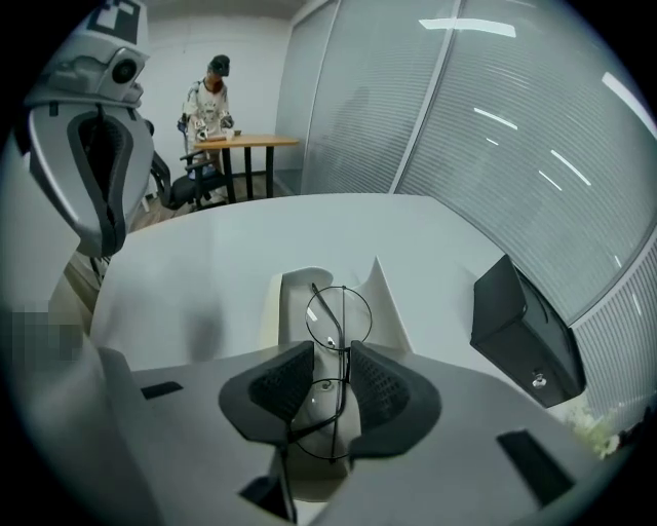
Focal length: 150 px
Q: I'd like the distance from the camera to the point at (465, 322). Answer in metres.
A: Around 0.175 metres.
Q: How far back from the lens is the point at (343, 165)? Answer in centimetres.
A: That's 107.7 centimetres.
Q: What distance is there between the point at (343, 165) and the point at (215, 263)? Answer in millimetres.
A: My estimate is 1204 millimetres.
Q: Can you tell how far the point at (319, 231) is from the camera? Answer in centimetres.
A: I'd estimate 24.6 centimetres.
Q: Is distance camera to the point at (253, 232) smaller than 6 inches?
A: Nope.
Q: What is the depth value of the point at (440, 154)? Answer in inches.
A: About 21.7 inches.
